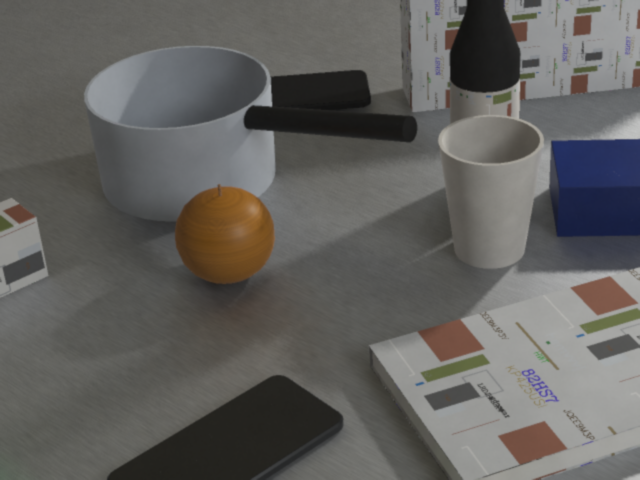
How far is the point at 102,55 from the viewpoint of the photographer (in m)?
1.498

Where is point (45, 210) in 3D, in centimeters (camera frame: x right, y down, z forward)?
(-25.3, -2.7, 121.8)

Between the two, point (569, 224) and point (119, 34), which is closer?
point (569, 224)

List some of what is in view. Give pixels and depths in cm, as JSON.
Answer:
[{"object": "cup", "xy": [490, 189], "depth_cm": 104.3}]

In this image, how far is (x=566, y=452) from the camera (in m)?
0.883

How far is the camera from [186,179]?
116.4cm

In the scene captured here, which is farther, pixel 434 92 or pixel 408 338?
pixel 434 92

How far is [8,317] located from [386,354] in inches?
12.64

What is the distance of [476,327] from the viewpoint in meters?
0.998

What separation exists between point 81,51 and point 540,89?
1.734 ft

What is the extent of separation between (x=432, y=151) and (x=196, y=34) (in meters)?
0.395

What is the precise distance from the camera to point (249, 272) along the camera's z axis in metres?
1.077

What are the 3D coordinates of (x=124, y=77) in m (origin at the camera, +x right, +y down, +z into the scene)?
(-0.187, -0.156, 1.264)

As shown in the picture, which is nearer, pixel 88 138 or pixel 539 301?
pixel 539 301

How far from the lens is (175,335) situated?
41.13 inches

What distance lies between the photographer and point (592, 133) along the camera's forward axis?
127.9 cm

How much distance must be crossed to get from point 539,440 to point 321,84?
59.6 cm

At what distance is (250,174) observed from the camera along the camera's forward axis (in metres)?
1.195
